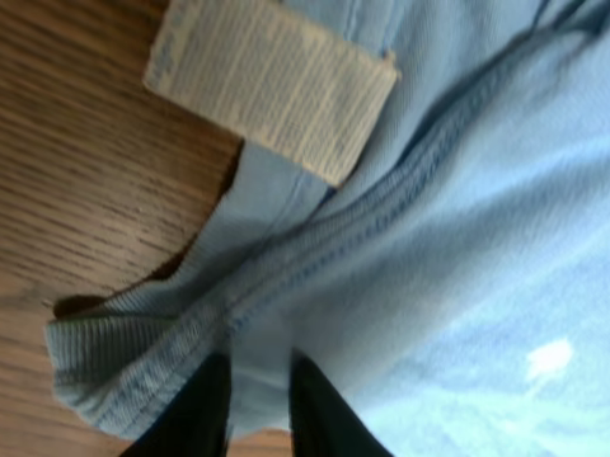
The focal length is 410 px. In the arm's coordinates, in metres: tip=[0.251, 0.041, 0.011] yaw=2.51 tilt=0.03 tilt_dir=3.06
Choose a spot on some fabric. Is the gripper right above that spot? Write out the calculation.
Fabric: at (460, 278)
Where the gripper would land: (258, 339)
Offset right in the image ≈ 0.050 m
Offset up in the image ≈ 0.017 m
Image right, in the arm's axes = (cos(yaw), sin(yaw)) = (cos(2.51), sin(2.51)) = (-0.807, 0.590)
Image up, in the arm's axes = (-sin(yaw), cos(yaw)) = (-0.590, -0.807)
Move = offset right * image right + offset up * image up = 0.050 * (-0.807, 0.590) + 0.017 * (-0.590, -0.807) = (-0.050, 0.016) m
Goal = tip + move = (0.251, 0.041) + (-0.050, 0.016) = (0.201, 0.057) m
Length of the move = sqrt((-0.050)^2 + 0.016^2) = 0.052 m
Lined up (within 0.02 m)? 0.052 >= 0.02, so no
